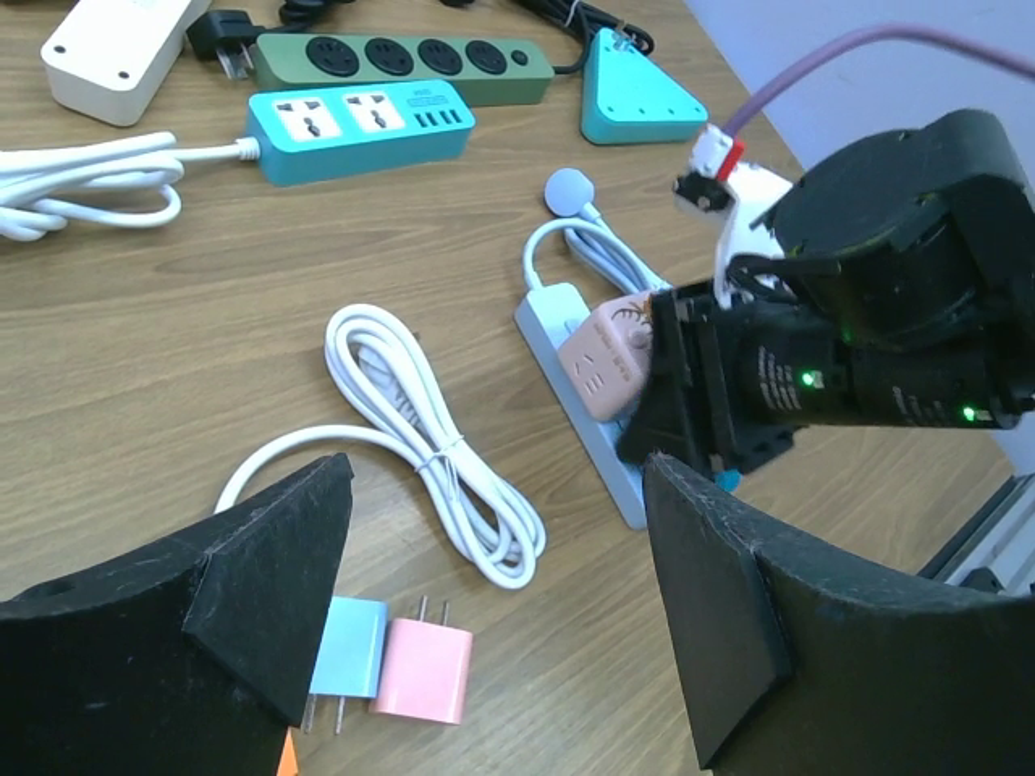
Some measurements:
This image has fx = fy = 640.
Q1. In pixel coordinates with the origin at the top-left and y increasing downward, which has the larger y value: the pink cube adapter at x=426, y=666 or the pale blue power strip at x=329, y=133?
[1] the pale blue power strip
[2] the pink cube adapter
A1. [2]

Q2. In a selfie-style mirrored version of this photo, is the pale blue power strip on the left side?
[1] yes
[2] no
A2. [2]

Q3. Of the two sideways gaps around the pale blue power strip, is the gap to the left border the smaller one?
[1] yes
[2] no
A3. [1]

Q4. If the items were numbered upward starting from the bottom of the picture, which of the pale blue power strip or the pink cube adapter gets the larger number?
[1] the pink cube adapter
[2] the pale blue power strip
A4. [2]

